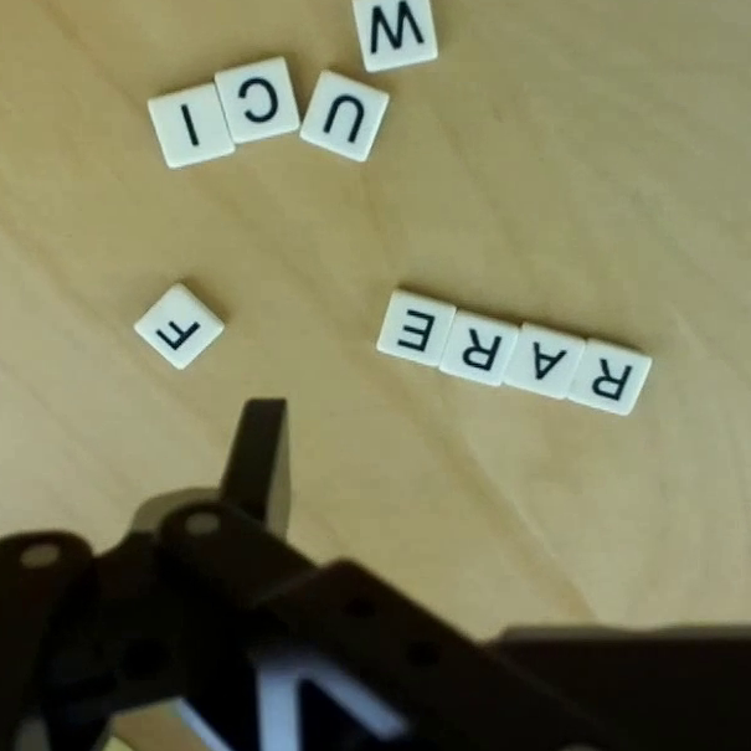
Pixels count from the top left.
Q1. If the image were wrongly displayed as its mirror image, which way would one look from the tile at 180,327 to find the block at 395,26, right or left?
A1. left

Q2. Which is safer from a crop that removes the bottom part of the photo, the tile at 180,327 or the block at 395,26?
A2. the block

Q3. Looking from the camera, where would a wedge on the tile at 180,327 stop it from drifting sideways into the block at 395,26, right or left?
A3. right

